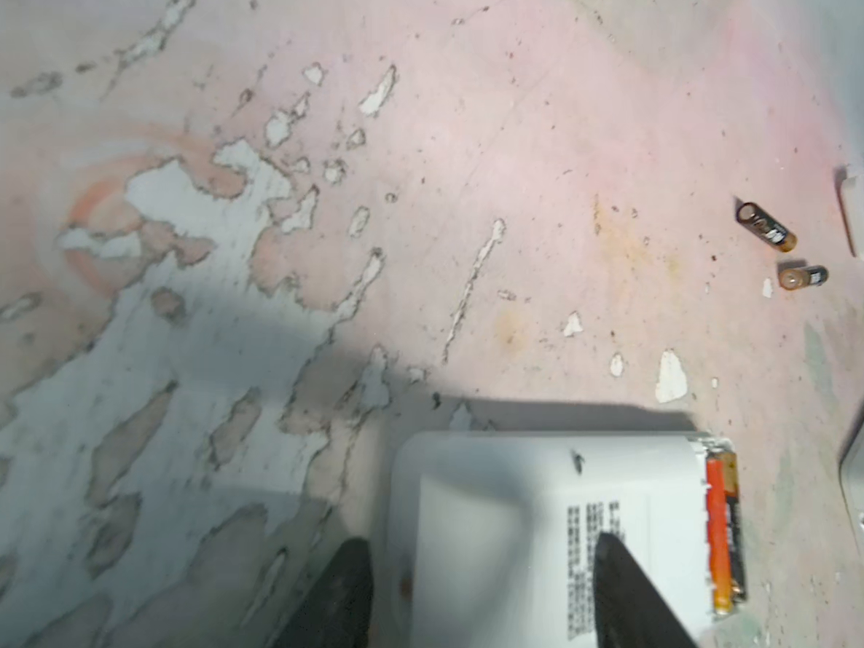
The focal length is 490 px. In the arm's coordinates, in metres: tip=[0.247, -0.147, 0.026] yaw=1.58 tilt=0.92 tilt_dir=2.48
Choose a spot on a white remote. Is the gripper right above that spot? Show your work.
White remote: at (552, 478)
Where the gripper would land: (463, 555)
Gap right in the image: about 0.024 m
Gap up in the image: about 0.011 m
Image right, in the arm's axes = (cos(yaw), sin(yaw)) = (cos(1.58), sin(1.58)) = (-0.009, 1.000)
Image up, in the arm's axes = (-sin(yaw), cos(yaw)) = (-1.000, -0.009)
Move = gap right * image right + gap up * image up = 0.024 * (-0.009, 1.000) + 0.011 * (-1.000, -0.009) = (-0.011, 0.024) m
Goal = tip + move = (0.247, -0.147) + (-0.011, 0.024) = (0.236, -0.123) m
Distance to move = sqrt((-0.011)^2 + 0.024^2) = 0.026 m
Lined up (within 0.02 m)? 0.026 >= 0.02, so no
